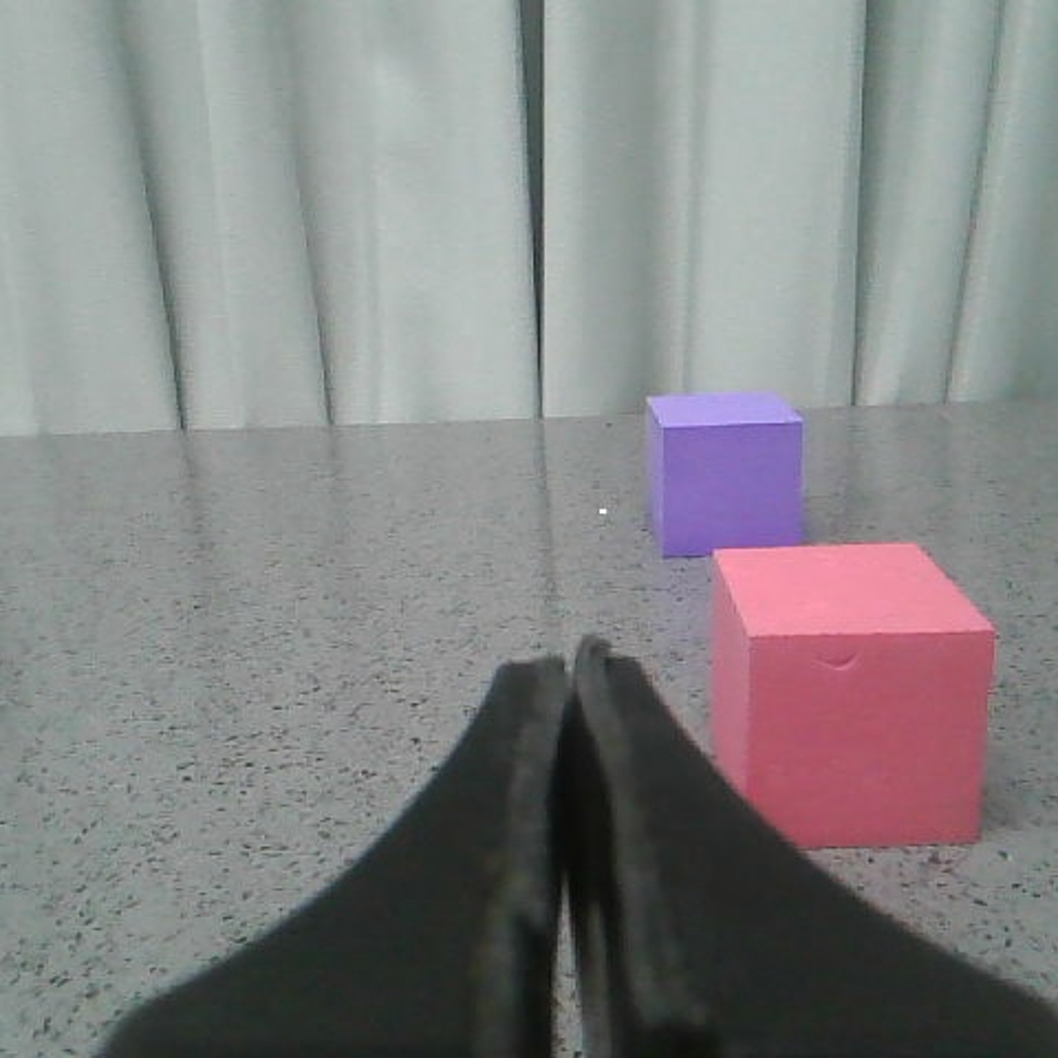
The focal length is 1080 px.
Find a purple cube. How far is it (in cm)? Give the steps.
Location: (724, 450)
Edge pixels: (651, 474), (801, 474)
Span in pixels = 801 - 651 = 150 px
Physical span ≈ 6.4 cm
Depth = focal length * physical span / span in pixels = 1080 * 6.4 / 150 = 46.1 cm
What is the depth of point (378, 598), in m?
0.441
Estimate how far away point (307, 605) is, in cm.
43.9
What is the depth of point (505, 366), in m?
0.718
